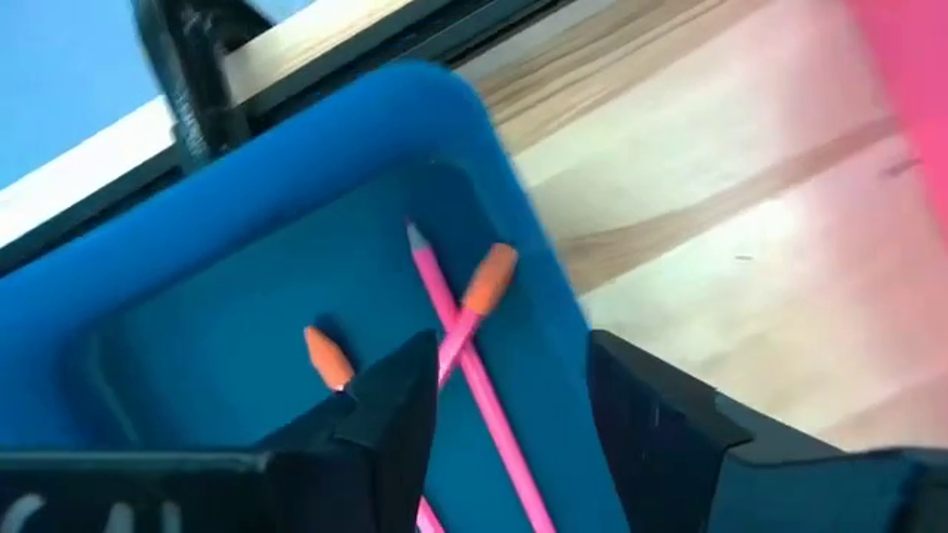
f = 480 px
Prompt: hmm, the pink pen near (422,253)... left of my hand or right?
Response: Left.

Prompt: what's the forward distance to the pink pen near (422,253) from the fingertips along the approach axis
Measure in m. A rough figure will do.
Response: 0.07 metres.

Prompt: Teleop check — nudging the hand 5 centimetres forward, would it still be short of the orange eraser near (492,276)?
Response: Yes.

